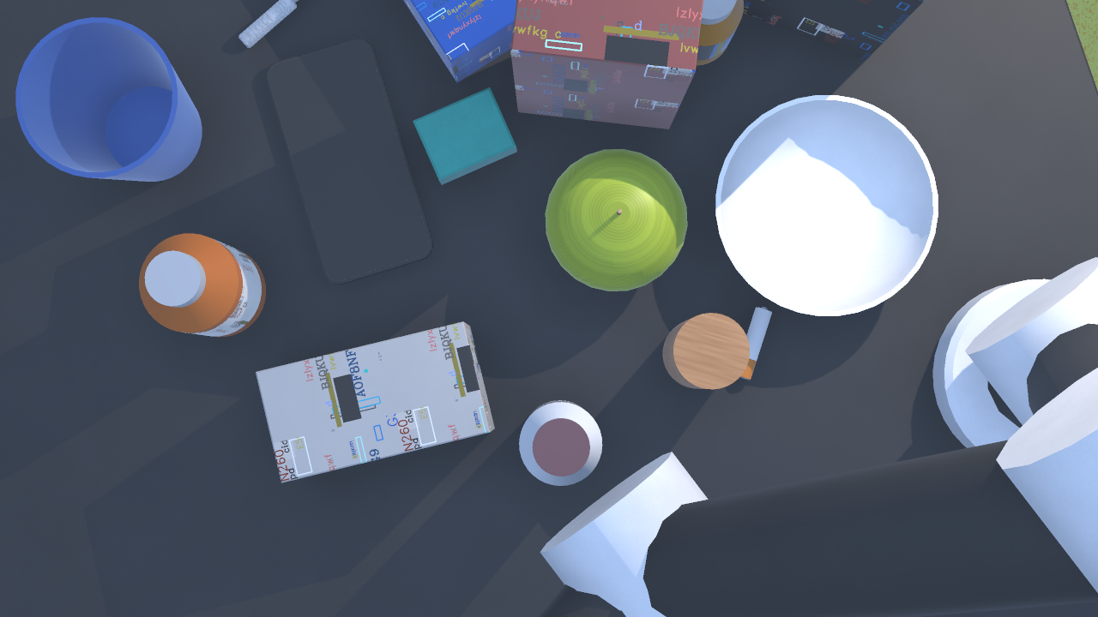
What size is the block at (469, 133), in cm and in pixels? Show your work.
Real span ≈ 5.0 cm
Edges: (427, 152), (503, 119)
Span in pixels = √((503 − 427)² + (152 − 119)²) = 83 px
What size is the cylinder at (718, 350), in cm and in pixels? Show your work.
Real span ≈ 5.1 cm
Edges: (663, 350), (749, 350)
Span in pixels = 749 − 663 = 86 px
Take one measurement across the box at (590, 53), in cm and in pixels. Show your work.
Real span ≈ 9.3 cm
Edges: (512, 45), (695, 65)
Span in pixels = √((695 − 512)² + (65 − 45)²) = 184 px
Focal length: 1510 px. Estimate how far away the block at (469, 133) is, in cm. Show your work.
Distance from the camera = focal length × real span ÷ span in pixels = 1510 × 5.0 ÷ 83 = 91.0 cm
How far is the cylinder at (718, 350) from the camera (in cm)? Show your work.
Distance from the camera = focal length × real span ÷ span in pixels = 1510 × 5.1 ÷ 86 = 89.5 cm
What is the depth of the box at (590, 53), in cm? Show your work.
Distance from the camera = focal length × real span ÷ span in pixels = 1510 × 9.3 ÷ 184 = 76.3 cm
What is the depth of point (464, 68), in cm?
90.9
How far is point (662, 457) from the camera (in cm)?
81.4
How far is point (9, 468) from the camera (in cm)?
92.5
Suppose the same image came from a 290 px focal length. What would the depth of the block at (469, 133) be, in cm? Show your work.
Distance from the camera = focal length × real span ÷ span in pixels = 290 × 5.0 ÷ 83 = 17.5 cm
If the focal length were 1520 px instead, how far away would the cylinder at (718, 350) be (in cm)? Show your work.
Distance from the camera = focal length × real span ÷ span in pixels = 1520 × 5.1 ÷ 86 = 90.1 cm
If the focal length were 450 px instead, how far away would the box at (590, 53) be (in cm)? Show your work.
Distance from the camera = focal length × real span ÷ span in pixels = 450 × 9.3 ÷ 184 = 22.7 cm
